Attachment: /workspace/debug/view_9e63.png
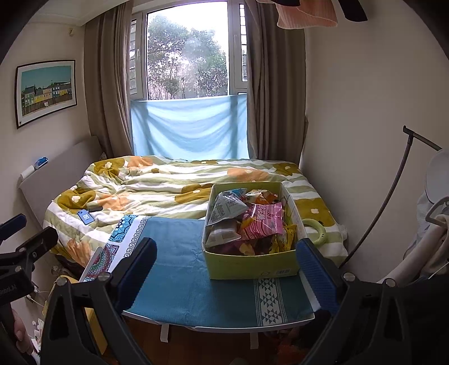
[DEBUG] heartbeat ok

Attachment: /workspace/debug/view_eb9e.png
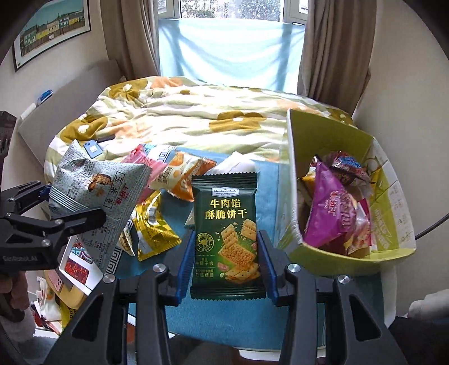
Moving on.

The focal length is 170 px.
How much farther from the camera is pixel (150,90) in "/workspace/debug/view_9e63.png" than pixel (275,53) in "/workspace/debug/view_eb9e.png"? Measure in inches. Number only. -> 15.7
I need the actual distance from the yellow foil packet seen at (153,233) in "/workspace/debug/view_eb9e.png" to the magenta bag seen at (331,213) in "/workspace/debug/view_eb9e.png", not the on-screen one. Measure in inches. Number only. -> 10.4
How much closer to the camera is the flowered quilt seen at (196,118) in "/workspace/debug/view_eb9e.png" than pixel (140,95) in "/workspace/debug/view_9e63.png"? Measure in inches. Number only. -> 22.8
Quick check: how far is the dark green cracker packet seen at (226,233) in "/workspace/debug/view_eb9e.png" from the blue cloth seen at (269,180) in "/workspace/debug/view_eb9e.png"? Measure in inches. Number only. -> 10.8
